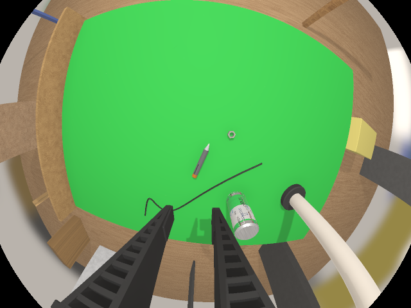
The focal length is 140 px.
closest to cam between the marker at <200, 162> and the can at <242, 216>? can
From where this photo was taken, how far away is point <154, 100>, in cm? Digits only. 30.0
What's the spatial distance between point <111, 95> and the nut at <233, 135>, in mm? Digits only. 339
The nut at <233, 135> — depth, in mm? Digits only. 320
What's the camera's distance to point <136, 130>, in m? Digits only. 0.319
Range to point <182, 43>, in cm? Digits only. 26.0
